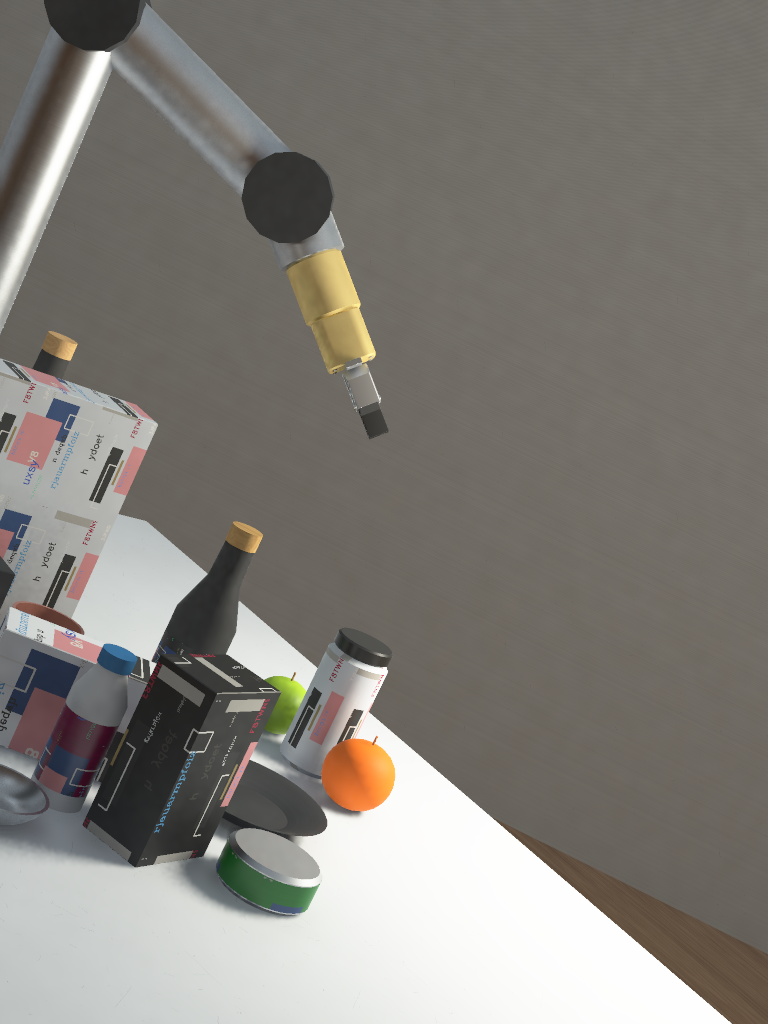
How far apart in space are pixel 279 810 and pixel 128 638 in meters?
0.38

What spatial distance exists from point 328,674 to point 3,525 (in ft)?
1.21

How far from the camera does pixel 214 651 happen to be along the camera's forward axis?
157.3 cm

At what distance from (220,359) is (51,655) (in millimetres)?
2563

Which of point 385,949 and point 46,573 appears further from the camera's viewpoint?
point 46,573

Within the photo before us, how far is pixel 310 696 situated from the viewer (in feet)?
5.73

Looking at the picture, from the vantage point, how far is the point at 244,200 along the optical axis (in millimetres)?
1788

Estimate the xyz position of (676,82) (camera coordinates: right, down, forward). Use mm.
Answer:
(638, -937, 3774)

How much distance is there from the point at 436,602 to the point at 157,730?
8.653 ft

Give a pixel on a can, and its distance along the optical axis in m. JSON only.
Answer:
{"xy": [268, 872], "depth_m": 1.393}

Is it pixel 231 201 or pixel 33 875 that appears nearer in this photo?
pixel 33 875

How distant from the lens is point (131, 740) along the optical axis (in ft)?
4.53

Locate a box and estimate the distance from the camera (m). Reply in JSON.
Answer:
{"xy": [180, 758], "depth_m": 1.355}

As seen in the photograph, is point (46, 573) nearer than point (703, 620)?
Yes

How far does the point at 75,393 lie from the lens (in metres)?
1.56

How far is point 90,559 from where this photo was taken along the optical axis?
63.63 inches

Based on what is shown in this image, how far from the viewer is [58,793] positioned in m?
1.40

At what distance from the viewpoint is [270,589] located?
403.1cm

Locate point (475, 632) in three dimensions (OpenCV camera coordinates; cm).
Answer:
(21.1, 27.8, 398.7)
